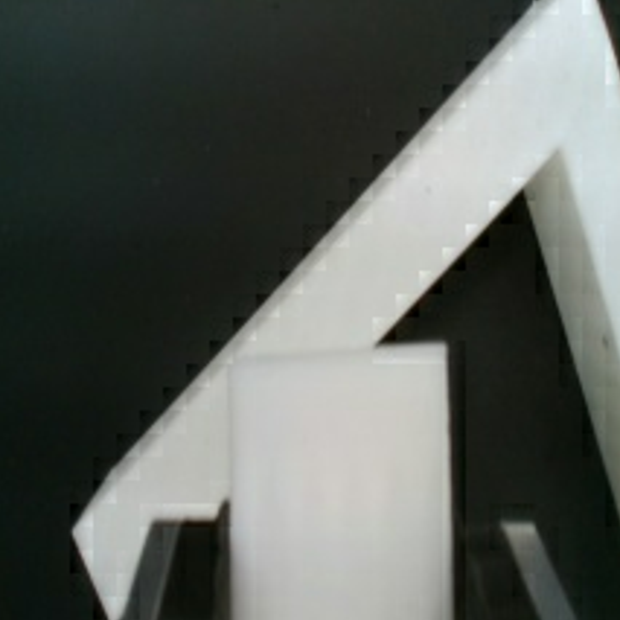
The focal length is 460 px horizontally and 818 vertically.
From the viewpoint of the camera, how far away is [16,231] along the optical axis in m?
0.157

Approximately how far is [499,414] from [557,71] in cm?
7.0

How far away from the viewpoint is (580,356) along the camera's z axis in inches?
6.36

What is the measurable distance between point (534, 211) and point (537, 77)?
0.036 metres

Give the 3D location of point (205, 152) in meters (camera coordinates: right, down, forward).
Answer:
(-0.036, -0.030, 0.157)

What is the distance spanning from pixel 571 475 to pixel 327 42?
0.125 meters

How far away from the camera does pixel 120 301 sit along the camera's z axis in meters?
0.160

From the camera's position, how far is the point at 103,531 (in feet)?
0.442

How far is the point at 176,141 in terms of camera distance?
0.157 m

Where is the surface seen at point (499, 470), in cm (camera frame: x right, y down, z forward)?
(6.9, 3.3, 17.0)

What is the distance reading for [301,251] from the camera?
161 millimetres

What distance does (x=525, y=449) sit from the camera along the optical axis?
169mm

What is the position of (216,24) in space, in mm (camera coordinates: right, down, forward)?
(-31, -54, 154)

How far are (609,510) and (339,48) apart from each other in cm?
13.8

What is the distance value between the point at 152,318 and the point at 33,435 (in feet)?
0.161

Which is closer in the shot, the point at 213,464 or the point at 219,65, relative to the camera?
the point at 213,464

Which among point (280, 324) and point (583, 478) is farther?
point (583, 478)

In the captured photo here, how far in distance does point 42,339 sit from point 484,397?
15.7 centimetres

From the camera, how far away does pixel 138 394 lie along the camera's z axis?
0.536ft

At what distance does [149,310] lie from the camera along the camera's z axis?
0.161 m

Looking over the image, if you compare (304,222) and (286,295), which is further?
(304,222)
